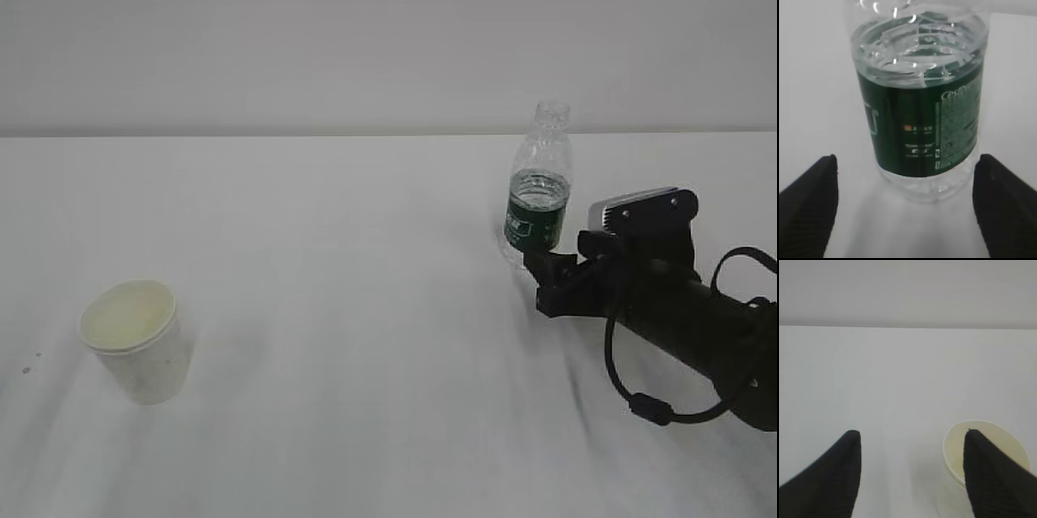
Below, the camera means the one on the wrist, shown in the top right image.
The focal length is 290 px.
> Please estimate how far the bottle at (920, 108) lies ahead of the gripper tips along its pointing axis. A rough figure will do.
approximately 1 cm
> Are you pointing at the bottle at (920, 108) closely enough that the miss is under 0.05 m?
yes
